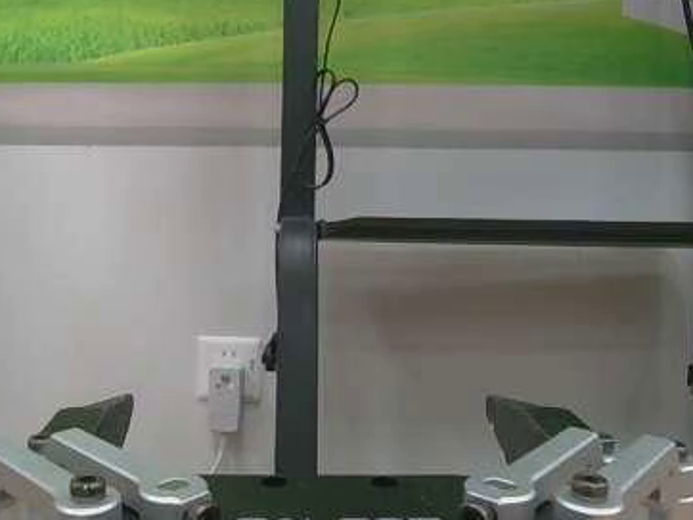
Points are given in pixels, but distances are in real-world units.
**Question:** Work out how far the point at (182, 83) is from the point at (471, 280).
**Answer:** The actual distance between the point at (182, 83) and the point at (471, 280) is close to 463 mm.

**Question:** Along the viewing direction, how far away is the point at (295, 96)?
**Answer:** Looking through the camera, the point at (295, 96) is about 840 mm away.

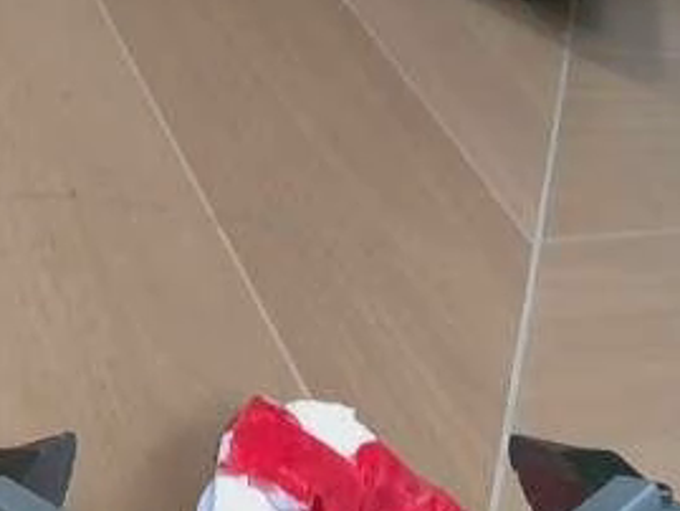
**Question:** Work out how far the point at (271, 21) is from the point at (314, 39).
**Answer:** The actual distance between the point at (271, 21) and the point at (314, 39) is close to 22 mm.

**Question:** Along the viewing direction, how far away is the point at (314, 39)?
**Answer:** Looking through the camera, the point at (314, 39) is about 458 mm away.

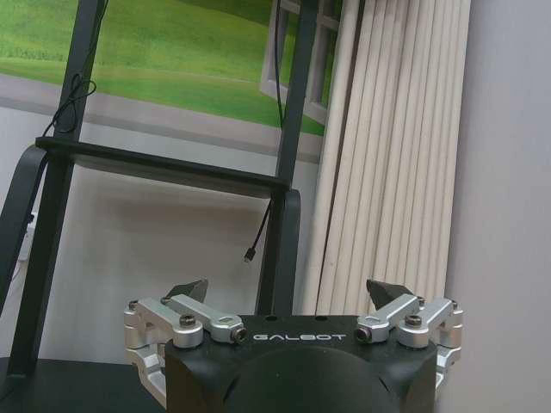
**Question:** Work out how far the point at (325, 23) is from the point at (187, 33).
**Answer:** The actual distance between the point at (325, 23) and the point at (187, 33) is close to 402 mm.

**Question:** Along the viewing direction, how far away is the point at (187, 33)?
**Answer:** Looking through the camera, the point at (187, 33) is about 925 mm away.

